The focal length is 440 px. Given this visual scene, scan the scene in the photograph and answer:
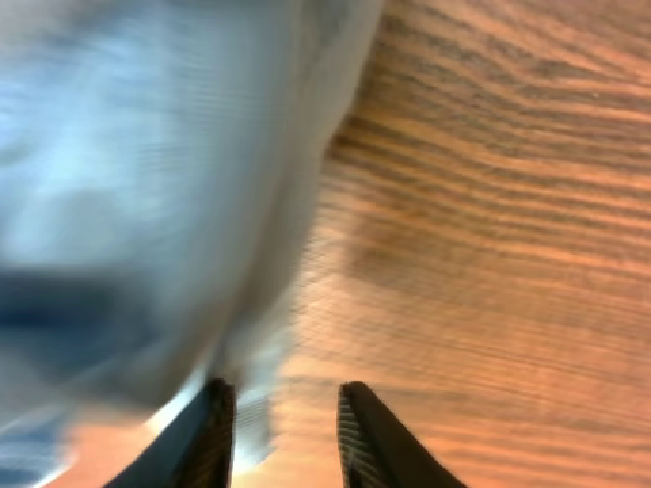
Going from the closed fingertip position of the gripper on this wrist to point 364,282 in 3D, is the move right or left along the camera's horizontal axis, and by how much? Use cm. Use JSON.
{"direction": "right", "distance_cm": 1.9}

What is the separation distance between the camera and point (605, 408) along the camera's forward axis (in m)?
0.141

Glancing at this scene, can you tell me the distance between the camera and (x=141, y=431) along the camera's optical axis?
135 millimetres

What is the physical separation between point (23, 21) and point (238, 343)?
86 mm

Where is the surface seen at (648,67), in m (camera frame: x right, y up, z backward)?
(0.062, 0.034, -0.090)

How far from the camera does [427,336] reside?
0.125 metres

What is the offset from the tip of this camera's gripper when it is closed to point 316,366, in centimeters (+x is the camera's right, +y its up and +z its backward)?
(0.6, -0.2, -3.6)

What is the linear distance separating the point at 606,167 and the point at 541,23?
3.5cm

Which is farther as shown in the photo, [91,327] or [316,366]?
[316,366]

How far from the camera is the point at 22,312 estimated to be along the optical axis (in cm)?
10.2

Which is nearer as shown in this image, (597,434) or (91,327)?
(91,327)

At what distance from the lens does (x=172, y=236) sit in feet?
0.318

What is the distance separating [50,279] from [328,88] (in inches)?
3.07

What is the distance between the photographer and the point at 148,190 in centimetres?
9.1

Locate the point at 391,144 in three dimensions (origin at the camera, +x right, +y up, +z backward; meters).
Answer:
(0.014, 0.021, -0.096)

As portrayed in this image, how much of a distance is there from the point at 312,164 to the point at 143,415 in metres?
0.091

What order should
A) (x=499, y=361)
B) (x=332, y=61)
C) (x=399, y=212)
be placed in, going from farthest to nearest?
(x=499, y=361), (x=399, y=212), (x=332, y=61)

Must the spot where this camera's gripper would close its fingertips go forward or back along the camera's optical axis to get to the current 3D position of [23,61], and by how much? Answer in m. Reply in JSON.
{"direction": "back", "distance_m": 0.018}

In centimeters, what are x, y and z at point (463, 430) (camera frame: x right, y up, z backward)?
(4.4, -6.0, -14.6)

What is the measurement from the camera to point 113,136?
0.279ft

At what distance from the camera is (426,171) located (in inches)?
3.93

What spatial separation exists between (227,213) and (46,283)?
0.048 meters

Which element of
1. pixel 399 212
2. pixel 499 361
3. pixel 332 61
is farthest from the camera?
pixel 499 361

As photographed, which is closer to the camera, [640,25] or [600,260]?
[640,25]

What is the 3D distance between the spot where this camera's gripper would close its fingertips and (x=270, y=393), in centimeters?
4.0

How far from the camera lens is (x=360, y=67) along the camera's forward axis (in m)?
0.086
